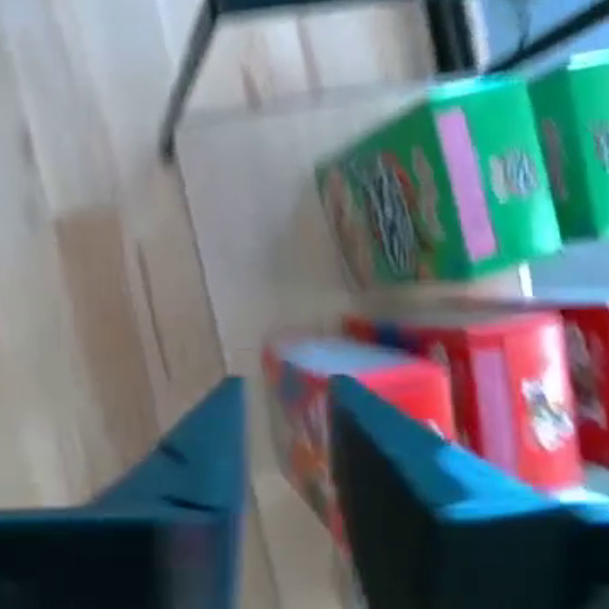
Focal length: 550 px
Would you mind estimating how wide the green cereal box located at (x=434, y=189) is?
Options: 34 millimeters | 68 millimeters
68 millimeters
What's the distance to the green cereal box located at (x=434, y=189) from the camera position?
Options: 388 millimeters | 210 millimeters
210 millimeters
